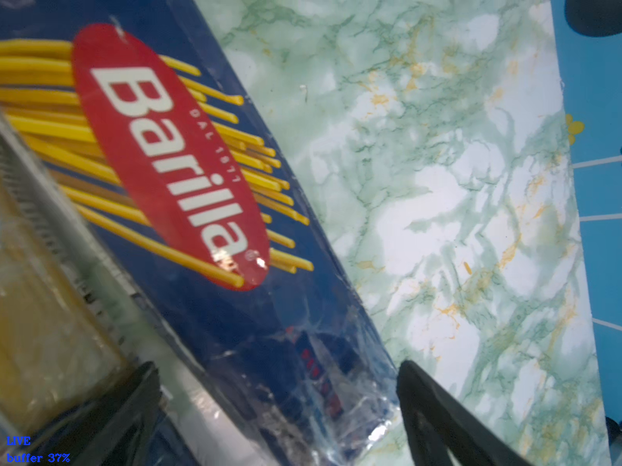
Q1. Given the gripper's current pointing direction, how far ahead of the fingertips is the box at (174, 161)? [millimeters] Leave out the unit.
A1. 16

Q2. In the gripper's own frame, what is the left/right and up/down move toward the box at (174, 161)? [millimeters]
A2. 30 to the left and 69 up

